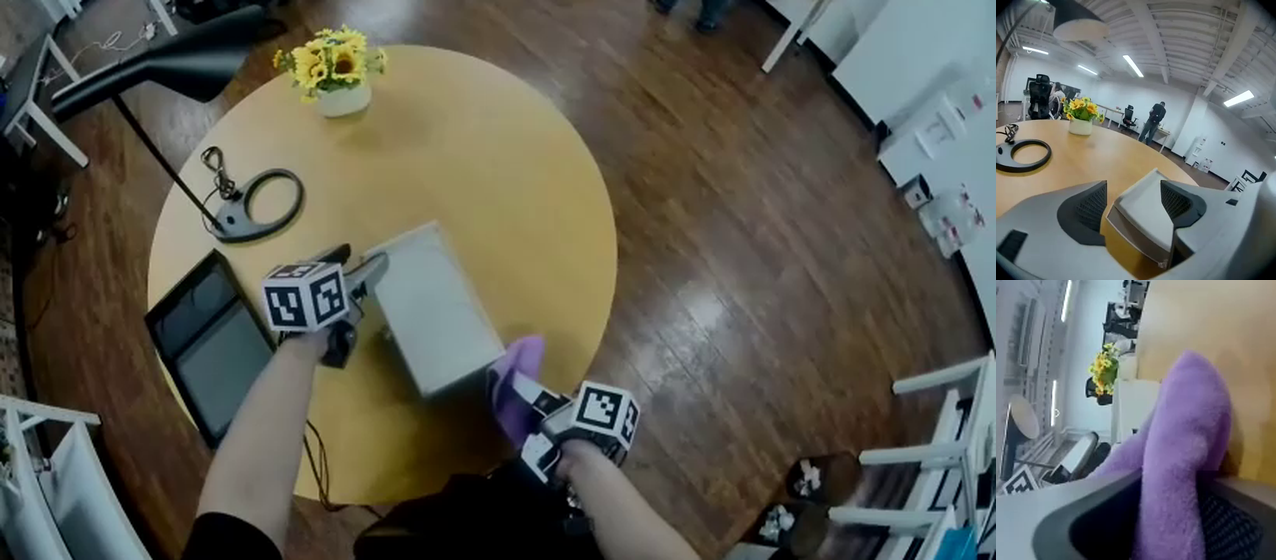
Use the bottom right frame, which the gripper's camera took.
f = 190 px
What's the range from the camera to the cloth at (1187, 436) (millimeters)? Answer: 97 mm
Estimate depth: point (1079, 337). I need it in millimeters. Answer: 4704 mm
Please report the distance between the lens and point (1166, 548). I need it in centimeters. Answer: 8.4 cm
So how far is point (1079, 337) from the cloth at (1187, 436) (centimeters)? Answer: 529.9 cm
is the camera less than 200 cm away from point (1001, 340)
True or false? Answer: False
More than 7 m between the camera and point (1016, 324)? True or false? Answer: False
